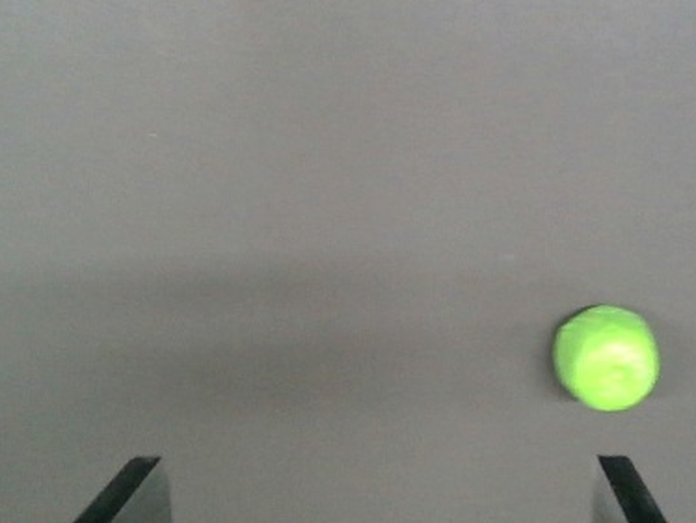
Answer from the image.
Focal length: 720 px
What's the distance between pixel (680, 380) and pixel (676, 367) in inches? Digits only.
0.5

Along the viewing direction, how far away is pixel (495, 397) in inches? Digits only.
23.1

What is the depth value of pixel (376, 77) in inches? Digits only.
20.9

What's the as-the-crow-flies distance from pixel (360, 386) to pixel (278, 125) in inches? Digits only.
8.7

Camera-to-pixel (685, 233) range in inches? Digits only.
21.1

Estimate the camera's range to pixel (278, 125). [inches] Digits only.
21.6

